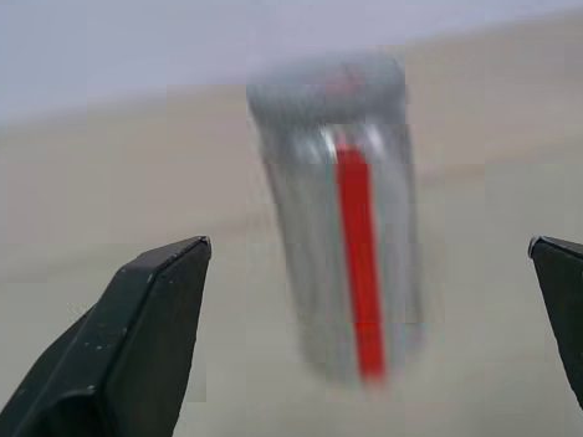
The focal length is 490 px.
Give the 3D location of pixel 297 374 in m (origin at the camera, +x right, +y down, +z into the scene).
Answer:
(0.002, 0.054, 0.171)

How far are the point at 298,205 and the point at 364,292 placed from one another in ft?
0.13

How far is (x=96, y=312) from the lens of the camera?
72mm

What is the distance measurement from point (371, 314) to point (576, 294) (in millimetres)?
90

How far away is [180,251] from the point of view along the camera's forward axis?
9.2cm

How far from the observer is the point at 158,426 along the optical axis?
0.07 m

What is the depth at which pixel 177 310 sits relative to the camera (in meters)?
0.08

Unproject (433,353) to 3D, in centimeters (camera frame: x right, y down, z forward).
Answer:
(4.9, 4.7, 16.8)

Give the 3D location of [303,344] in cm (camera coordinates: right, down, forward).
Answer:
(0.5, 4.6, 18.0)

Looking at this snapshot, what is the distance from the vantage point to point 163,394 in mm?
75

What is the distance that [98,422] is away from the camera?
6.2 cm

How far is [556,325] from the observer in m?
0.09

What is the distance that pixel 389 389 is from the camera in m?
0.16

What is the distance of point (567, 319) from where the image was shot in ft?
0.28
